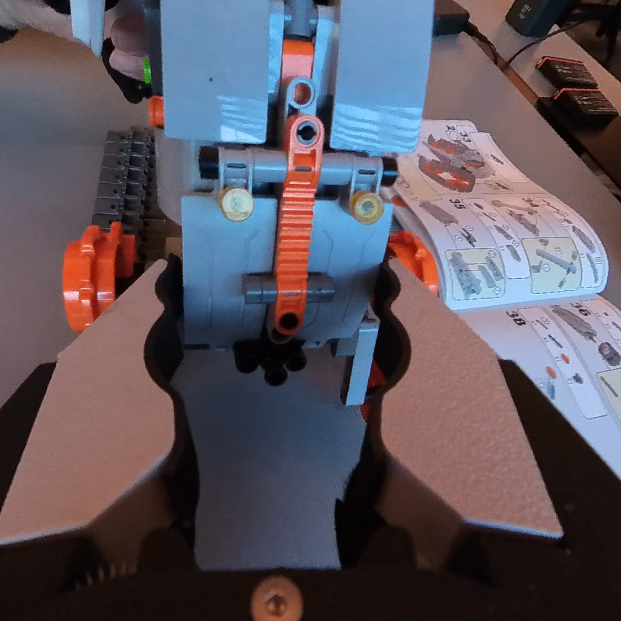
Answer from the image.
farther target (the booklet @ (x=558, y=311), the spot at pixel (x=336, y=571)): booklet @ (x=558, y=311)
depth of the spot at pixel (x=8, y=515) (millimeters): 62
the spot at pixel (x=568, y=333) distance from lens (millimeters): 274
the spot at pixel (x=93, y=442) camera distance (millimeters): 73
